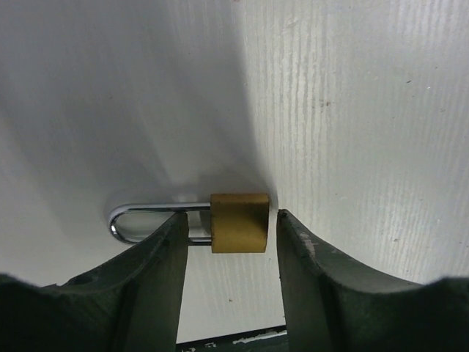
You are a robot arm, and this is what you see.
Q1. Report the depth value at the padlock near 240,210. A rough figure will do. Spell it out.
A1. six inches

